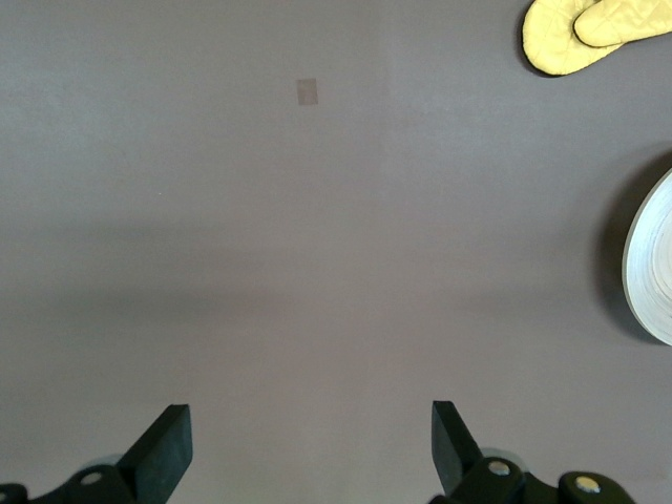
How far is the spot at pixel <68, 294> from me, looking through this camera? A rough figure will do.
The spot at pixel <68, 294> sits about 21 inches away.
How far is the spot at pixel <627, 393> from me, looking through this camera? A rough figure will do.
The spot at pixel <627, 393> sits about 24 inches away.
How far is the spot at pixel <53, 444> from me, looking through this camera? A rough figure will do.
The spot at pixel <53, 444> sits about 22 inches away.
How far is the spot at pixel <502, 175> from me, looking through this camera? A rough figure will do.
The spot at pixel <502, 175> sits about 21 inches away.
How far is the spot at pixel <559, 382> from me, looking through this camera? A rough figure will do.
The spot at pixel <559, 382> sits about 24 inches away.
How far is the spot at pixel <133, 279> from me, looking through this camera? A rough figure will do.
The spot at pixel <133, 279> sits about 21 inches away.
